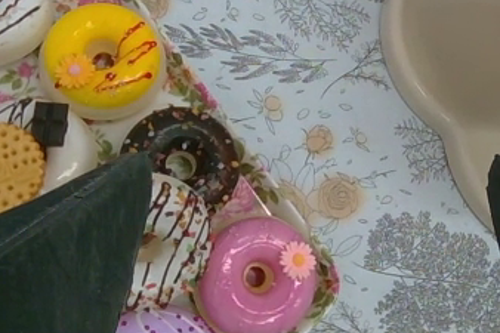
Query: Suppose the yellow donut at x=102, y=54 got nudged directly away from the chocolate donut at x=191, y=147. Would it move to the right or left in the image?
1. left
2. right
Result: 1
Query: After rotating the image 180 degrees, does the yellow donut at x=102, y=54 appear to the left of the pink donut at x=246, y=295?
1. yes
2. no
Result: 2
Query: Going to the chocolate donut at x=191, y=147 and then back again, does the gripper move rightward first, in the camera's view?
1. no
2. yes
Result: 1
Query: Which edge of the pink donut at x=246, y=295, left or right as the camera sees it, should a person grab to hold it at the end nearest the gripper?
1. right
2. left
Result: 1
